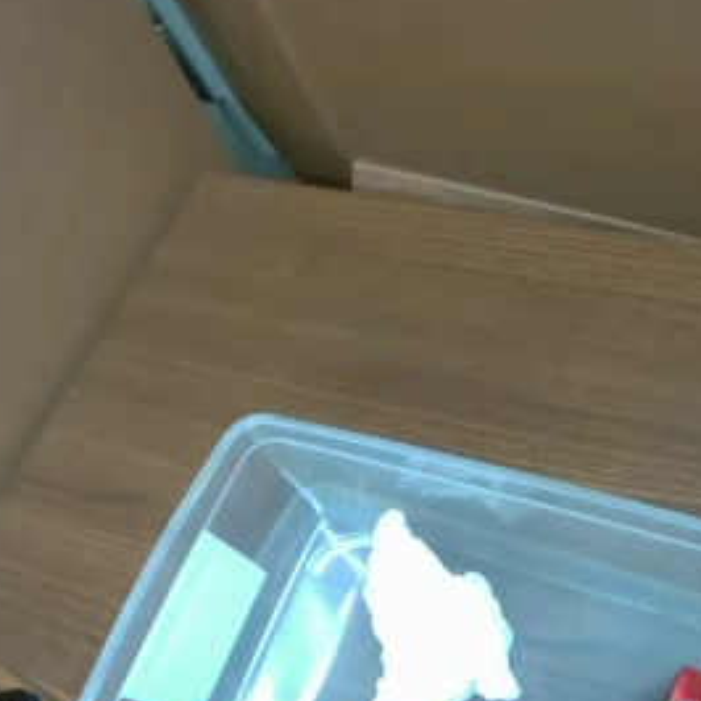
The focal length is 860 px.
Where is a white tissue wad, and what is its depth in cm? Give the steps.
Location: (438, 620)
Edges: (374, 630), (511, 639)
Apparent size = √((511 − 374)² + (639 − 630)²) = 137 px
Actual size ≈ 6.4 cm
Depth = focal length × actual size / apparent size = 860 × 6.4 / 137 = 40.2 cm
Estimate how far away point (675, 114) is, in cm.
47.2
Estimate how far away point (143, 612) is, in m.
0.378
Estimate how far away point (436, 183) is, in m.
0.638
